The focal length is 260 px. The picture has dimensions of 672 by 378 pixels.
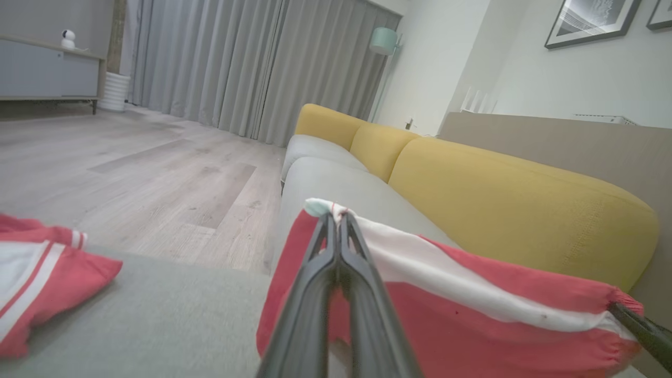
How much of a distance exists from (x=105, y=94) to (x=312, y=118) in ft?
6.579

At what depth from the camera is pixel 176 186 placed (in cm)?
138.4

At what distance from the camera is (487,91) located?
5.833 ft

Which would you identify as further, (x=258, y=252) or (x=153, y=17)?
(x=153, y=17)

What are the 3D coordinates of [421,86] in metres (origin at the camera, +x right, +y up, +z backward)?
(0.759, 1.009, -2.265)

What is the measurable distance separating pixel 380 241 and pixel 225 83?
12.398 feet

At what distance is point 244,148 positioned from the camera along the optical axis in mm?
2780

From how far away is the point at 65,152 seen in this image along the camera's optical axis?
1340 mm

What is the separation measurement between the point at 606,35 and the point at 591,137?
0.699 metres

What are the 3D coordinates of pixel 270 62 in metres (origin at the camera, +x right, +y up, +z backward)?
(-0.840, 1.768, -3.250)

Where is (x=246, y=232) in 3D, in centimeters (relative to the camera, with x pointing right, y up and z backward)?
(-41.1, -14.7, -117.3)

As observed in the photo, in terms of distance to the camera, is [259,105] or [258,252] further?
[259,105]

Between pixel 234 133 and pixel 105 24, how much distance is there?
1.620m

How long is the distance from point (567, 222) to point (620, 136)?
1.569ft

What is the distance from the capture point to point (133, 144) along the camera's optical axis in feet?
5.906

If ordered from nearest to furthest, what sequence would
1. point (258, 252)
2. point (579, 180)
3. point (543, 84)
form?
point (579, 180) < point (258, 252) < point (543, 84)

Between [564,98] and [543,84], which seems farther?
[543,84]

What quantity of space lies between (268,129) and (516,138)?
301.0cm

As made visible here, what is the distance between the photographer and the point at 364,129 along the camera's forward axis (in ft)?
8.203

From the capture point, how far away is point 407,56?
2.794 m

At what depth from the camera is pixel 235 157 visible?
7.649 ft

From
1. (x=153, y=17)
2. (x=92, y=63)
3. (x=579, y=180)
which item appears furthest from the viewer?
(x=153, y=17)

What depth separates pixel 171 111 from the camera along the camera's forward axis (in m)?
3.267
